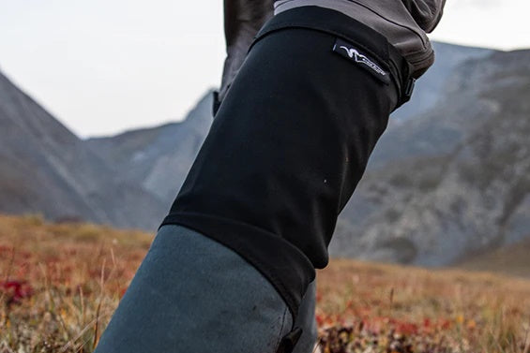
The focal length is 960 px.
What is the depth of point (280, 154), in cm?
94.0
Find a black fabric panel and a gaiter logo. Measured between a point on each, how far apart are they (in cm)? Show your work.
Black fabric panel: pixel (288, 145), depth ≈ 94.3 cm
Gaiter logo: pixel (360, 59), depth ≈ 97.5 cm
Offset across the image ≈ 11.9 cm
Depth offset = 97.5 - 94.3 = 3.2 cm
Total distance = √(offset across the image² + depth offset²) = √(11.9² + 3.2²) = 12.3 cm
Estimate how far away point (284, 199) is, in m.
0.932
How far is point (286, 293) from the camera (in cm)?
94.5
